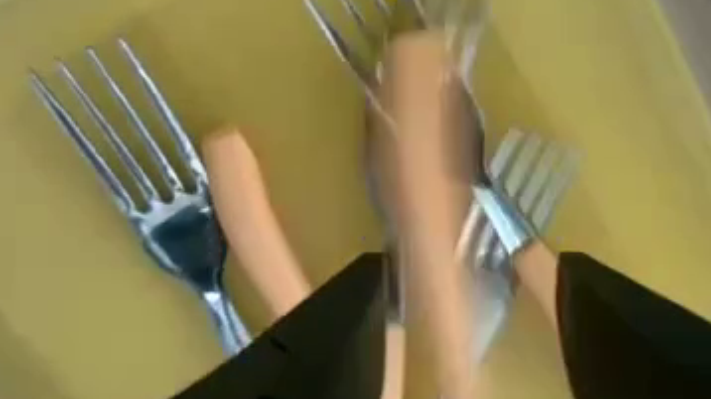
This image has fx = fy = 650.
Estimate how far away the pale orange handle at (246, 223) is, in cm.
15.9
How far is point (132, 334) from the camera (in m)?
0.176
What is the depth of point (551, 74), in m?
0.184
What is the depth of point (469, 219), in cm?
17.2
